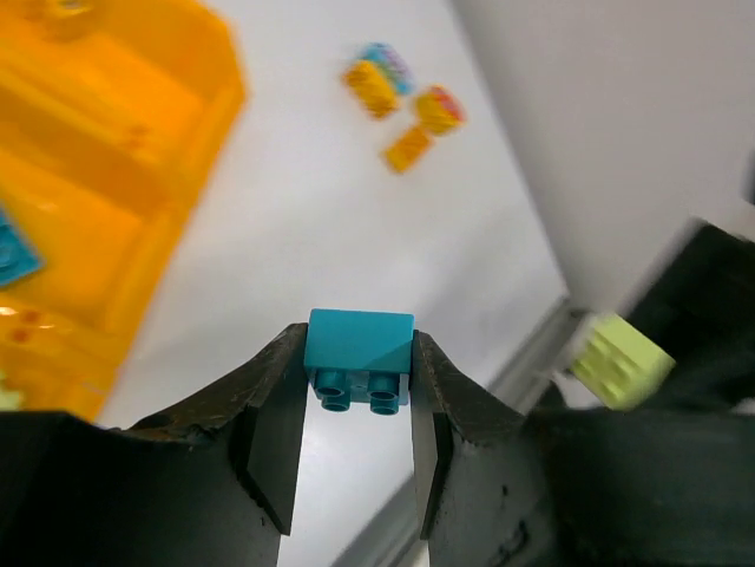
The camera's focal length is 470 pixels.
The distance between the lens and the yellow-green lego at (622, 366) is 22.3 centimetres.
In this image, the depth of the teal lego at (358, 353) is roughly 13.3 centimetres.
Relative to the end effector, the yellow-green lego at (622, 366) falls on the right.
